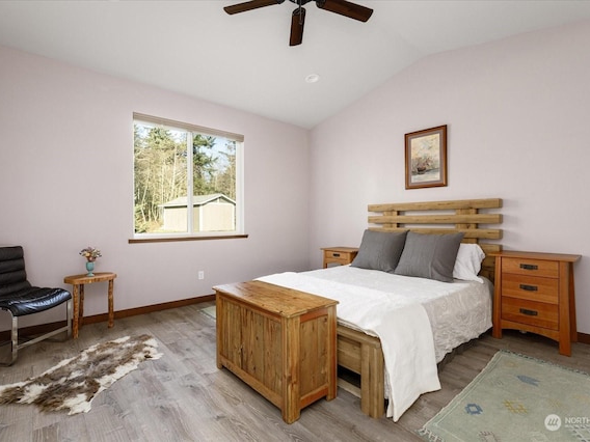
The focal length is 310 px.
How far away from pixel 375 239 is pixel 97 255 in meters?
2.96

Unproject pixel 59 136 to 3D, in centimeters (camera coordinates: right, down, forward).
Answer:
(-232, -84, 306)

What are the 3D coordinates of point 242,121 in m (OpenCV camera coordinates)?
(-0.75, -1.41, 4.42)

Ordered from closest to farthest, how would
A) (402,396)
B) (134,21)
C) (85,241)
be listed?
(402,396), (134,21), (85,241)

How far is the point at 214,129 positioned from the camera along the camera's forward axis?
4.14 m

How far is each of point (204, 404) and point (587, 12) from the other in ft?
13.9

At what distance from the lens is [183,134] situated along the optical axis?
3988 mm

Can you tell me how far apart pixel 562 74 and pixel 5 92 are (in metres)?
5.04

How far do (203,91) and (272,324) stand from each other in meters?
3.16

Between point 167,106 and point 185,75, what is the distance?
1.52 feet

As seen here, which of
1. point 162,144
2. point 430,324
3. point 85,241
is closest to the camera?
point 430,324

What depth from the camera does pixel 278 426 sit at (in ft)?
5.48

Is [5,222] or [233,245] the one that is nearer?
[5,222]

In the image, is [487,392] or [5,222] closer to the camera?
[487,392]

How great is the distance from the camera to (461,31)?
3.13 meters

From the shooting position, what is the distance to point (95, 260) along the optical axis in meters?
3.26

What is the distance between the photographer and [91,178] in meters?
3.24

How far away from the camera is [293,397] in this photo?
5.54 ft

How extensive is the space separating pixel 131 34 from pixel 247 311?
8.98 feet

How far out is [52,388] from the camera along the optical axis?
2.02m

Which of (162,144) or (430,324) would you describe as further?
(162,144)

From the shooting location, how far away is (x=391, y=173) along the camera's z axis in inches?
162

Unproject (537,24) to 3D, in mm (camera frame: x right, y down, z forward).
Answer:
(2226, -1809, 2865)
